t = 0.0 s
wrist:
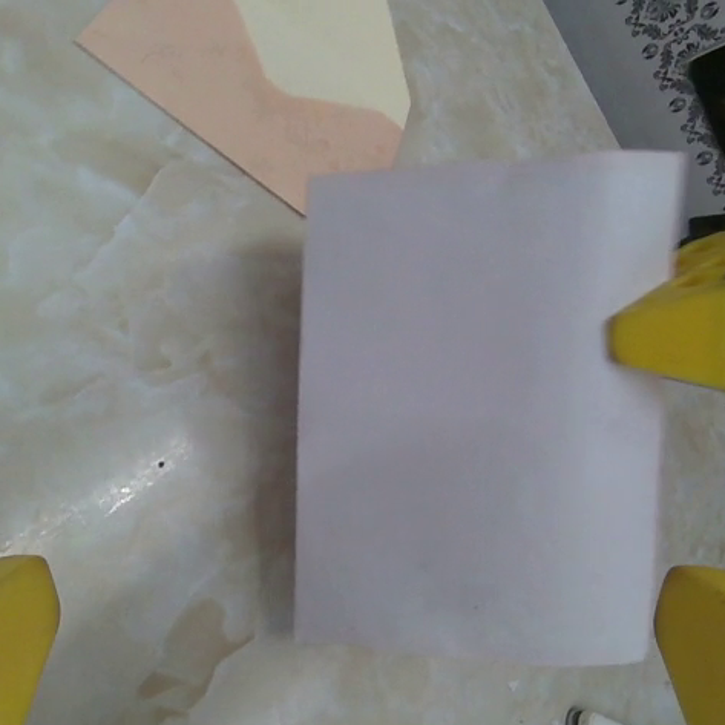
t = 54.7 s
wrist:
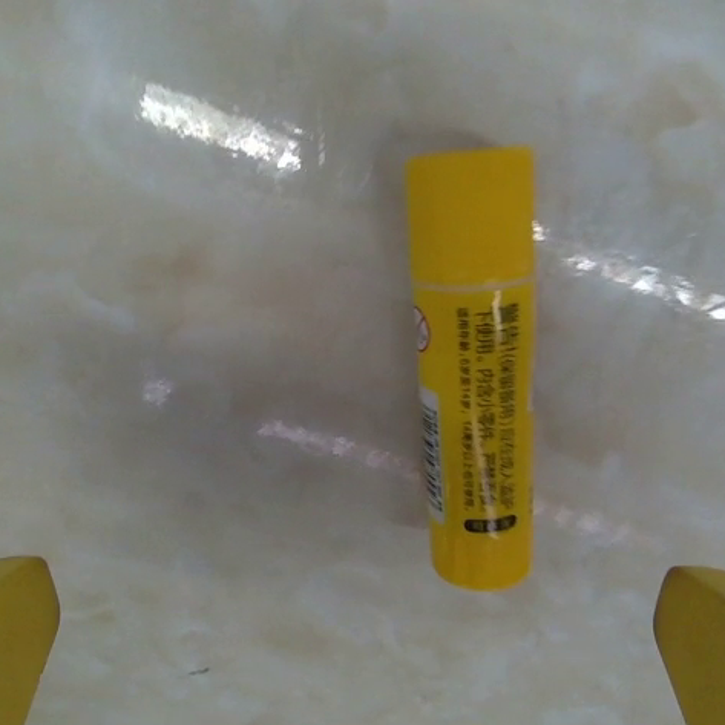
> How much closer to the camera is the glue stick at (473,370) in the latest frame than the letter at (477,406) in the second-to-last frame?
7.0 centimeters
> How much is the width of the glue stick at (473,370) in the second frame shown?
2.4 centimeters
